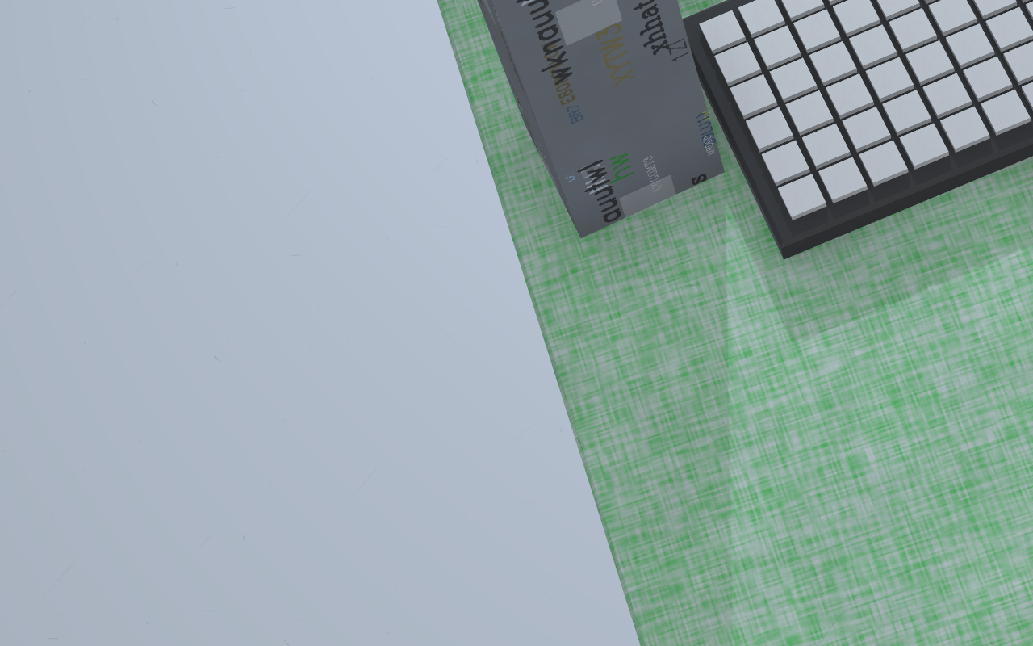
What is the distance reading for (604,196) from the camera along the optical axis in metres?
1.285

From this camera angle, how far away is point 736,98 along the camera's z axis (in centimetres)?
130.3

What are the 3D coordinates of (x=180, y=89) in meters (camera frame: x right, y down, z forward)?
(-0.244, -0.169, 2.142)

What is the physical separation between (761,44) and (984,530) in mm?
250

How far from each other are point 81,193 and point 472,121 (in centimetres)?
28.8

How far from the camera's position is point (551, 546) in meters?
1.912

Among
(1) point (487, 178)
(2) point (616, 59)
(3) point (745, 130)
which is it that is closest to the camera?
(2) point (616, 59)

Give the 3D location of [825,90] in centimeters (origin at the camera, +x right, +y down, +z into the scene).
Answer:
(13.6, -10.2, 130.0)

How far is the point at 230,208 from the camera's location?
2085mm

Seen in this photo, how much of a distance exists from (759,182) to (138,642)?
2.600 feet

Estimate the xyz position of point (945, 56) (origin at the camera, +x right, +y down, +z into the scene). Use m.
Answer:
(0.188, -0.116, 1.292)

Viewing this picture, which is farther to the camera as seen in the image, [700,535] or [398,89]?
[398,89]

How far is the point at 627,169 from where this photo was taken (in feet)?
4.183

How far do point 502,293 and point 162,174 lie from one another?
27.8cm

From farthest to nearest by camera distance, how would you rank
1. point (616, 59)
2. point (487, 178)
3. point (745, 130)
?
point (487, 178) > point (745, 130) > point (616, 59)

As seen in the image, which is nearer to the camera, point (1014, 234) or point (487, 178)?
point (1014, 234)

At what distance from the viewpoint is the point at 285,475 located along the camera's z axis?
1.976 meters

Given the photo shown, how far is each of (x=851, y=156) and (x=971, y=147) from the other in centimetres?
5.2

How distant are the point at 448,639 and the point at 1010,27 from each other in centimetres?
73.7

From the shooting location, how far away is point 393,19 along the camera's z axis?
2133 millimetres

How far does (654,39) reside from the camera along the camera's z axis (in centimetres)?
120.4

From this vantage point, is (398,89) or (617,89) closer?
(617,89)

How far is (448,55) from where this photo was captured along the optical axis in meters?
2.108
